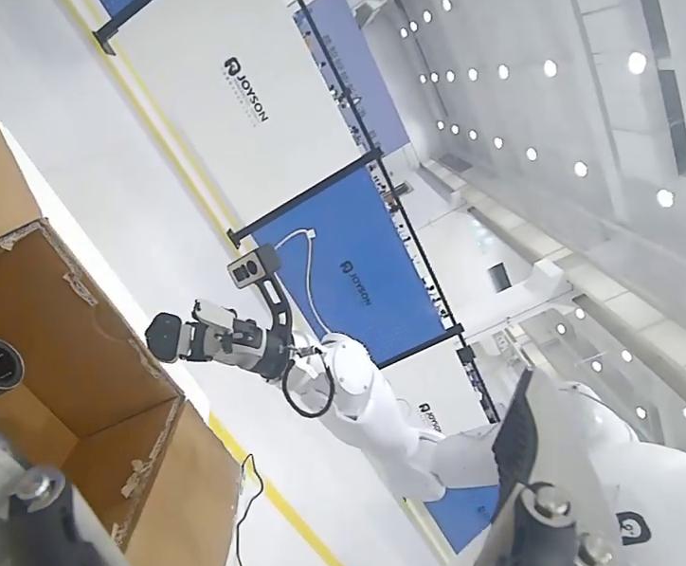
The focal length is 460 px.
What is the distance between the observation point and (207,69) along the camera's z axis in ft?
9.29

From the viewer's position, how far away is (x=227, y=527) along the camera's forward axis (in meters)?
0.44

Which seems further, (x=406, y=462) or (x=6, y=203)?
(x=406, y=462)

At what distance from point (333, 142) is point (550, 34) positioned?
165.36 inches

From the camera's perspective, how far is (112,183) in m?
2.13

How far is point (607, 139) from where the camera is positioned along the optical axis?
18.959 ft

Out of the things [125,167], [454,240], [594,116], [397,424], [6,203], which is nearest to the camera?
[6,203]

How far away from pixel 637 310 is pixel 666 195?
1.45 meters

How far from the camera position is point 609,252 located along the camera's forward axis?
643.1cm

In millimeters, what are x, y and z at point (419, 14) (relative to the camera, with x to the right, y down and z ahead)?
(1112, -3930, 7352)

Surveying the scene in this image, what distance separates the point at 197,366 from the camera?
2118 mm

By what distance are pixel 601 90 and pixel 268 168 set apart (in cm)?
438.8

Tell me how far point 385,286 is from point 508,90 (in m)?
4.96

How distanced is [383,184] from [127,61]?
1742 mm

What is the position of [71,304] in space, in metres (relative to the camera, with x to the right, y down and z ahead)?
(-0.272, 0.019, 0.434)

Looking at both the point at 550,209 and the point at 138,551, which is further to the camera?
the point at 550,209

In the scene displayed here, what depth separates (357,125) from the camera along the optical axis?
3028 millimetres

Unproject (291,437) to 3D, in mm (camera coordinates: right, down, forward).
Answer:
(-306, 922, 2624)

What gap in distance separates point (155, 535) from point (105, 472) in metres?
0.11

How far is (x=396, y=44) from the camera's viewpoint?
24.423 ft

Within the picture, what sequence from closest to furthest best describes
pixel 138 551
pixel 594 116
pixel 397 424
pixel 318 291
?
pixel 138 551 < pixel 397 424 < pixel 318 291 < pixel 594 116

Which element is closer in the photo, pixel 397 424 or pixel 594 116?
pixel 397 424

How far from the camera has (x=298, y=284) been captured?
3.44 meters
